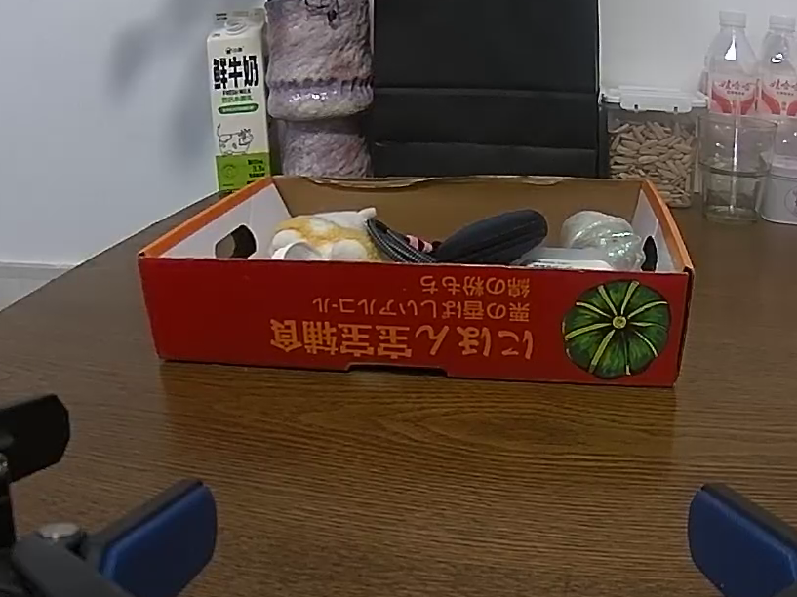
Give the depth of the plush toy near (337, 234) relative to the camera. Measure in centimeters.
The camera is 51.9 centimeters from the plush toy near (337, 234).
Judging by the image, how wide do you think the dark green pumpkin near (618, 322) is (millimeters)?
Looks like 59 millimeters.
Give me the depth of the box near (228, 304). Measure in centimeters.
It's about 42.0 centimeters away.
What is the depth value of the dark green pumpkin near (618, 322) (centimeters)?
It's roughly 39.0 centimeters from the lens.
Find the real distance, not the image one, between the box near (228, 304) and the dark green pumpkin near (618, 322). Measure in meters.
Straight line: 0.227 meters.
